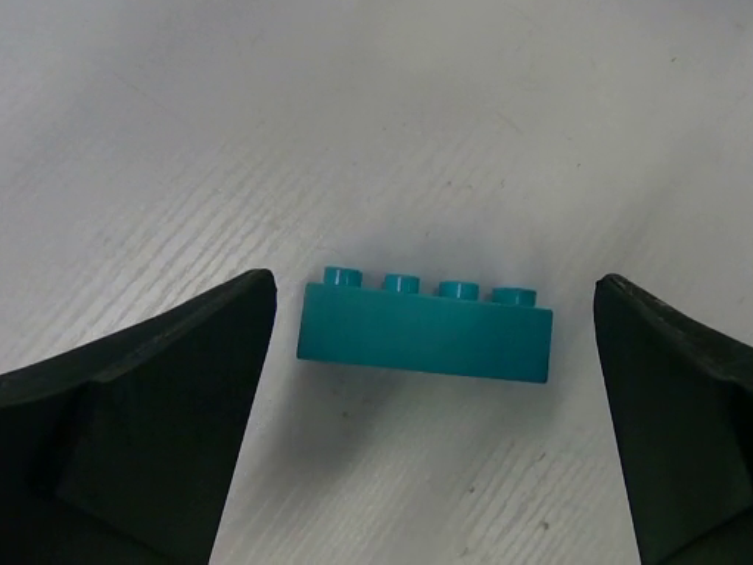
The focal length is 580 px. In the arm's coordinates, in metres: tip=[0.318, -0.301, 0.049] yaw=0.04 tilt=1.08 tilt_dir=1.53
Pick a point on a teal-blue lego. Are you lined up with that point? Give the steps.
Teal-blue lego: at (425, 326)
Going straight down, the gripper lands at: (426, 287)
Gap right in the image ≈ 0.000 m
Gap up in the image ≈ -0.010 m
Image right, in the arm's axes = (cos(yaw), sin(yaw)) = (cos(0.04), sin(0.04)) = (0.999, 0.040)
Image up, in the arm's axes = (-sin(yaw), cos(yaw)) = (-0.040, 0.999)
Move = gap right * image right + gap up * image up = 0.000 * (0.999, 0.040) + (-0.010) * (-0.040, 0.999) = (0.000, -0.010) m
Goal = tip + move = (0.318, -0.301) + (0.000, -0.010) = (0.318, -0.311) m
Distance to move = sqrt(0.000^2 + (-0.010)^2) = 0.010 m
Lined up (within 0.02 m)? 0.010 < 0.02, so yes
